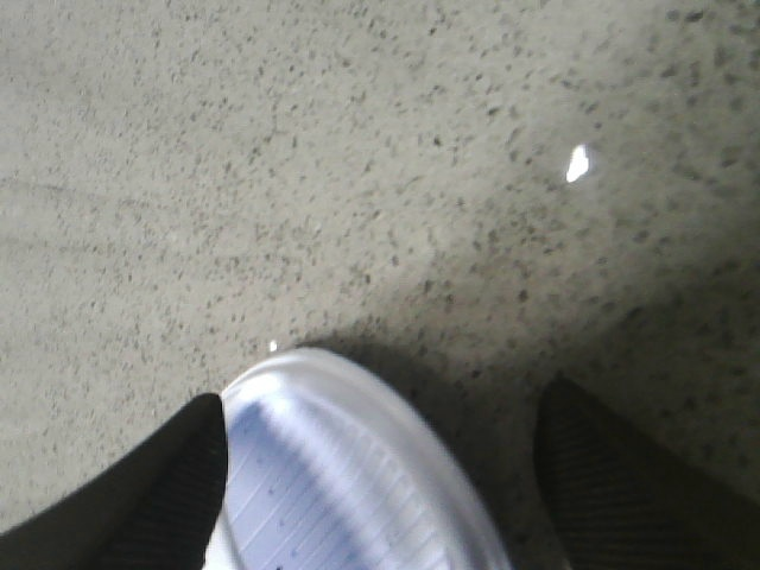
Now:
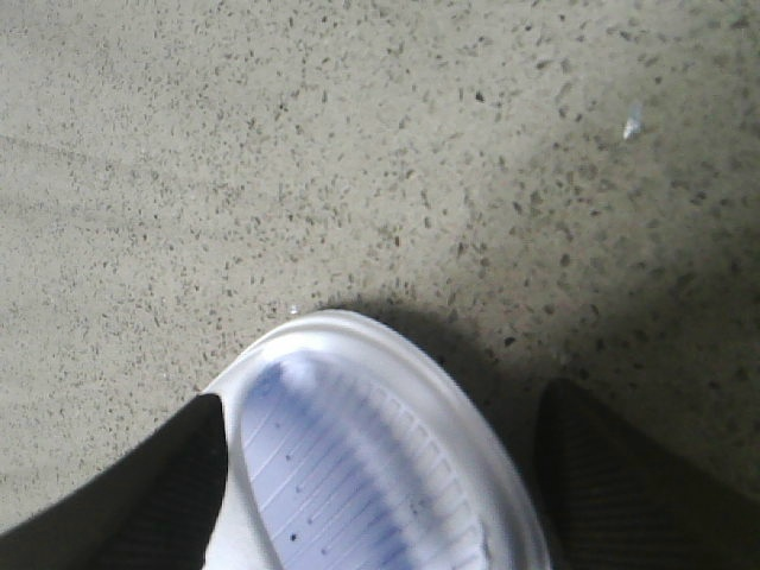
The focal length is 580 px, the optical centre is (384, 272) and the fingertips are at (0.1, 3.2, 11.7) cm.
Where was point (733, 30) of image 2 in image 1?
[663, 79]
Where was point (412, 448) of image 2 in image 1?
[383, 483]
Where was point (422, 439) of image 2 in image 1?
[392, 475]
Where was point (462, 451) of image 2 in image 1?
[429, 486]
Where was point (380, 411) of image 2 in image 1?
[353, 448]
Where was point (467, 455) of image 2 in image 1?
[434, 490]
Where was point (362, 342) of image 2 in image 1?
[333, 381]
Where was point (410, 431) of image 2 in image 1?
[380, 468]
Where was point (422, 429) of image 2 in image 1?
[391, 465]
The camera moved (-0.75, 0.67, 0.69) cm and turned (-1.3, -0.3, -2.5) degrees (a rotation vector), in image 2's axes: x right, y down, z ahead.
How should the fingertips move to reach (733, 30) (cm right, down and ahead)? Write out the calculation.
Same point in image 1: (663, 79)
Lens distortion: small
Corrected for the turn = (663, 79) rotated by (1.3, 0.3, 2.5) degrees = (677, 76)
Parallax in x = 677 - 733 = -56 px
Pixels from centre = 677 - 384 = 293 px
Depth = (focal length * move right - pixels from centre * move ahead) / parallax = (580 * (-0.75) - 293 * 0.69) / (-56) = (-435 - 202.17) / (-56) = -637.17 / (-56) = 11.4 cm
Right of the camera = (x - centre x) * depth / focal length = (733 - 384) * 11.4 / 580 = 6.9 cm
Down from the camera = (y - centre y) * depth / focal length = (30 - 272) * 11.4 / 580 = -4.8 cm
Offset = (right, down, depth) - fingertips = (6.9, -4.8, 11.4) - (0.1, 3.2, 11.7) = (6.8, -8.0, -0.3) cm
Between the fingers? no
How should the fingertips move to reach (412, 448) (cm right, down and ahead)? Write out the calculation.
Same point in image 1: (383, 483)
Lens distortion: small
Corrected for the turn = (383, 483) rotated by (1.3, 0.3, 2.5) degrees = (377, 468)
Parallax in x = 377 - 412 = -35 px
Pixels from centre = 377 - 384 = -7 px
Depth = (focal length * move right - pixels from centre * move ahead) / parallax = (580 * (-0.75) - (-7) * 0.69) / (-35) = (-435 - (-4.83)) / (-35) = -430.17 / (-35) = 12.3 cm
Right of the camera = (x - centre x) * depth / focal length = (412 - 384) * 12.3 / 580 = 0.6 cm
Down from the camera = (y - centre y) * depth / focal length = (448 - 272) * 12.3 / 580 = 3.7 cm
Offset = (right, down, depth) - fingertips = (0.6, 3.7, 12.3) - (0.1, 3.2, 11.7) = (0.5, 0.5, 0.6) cm
Between the fingers? yes
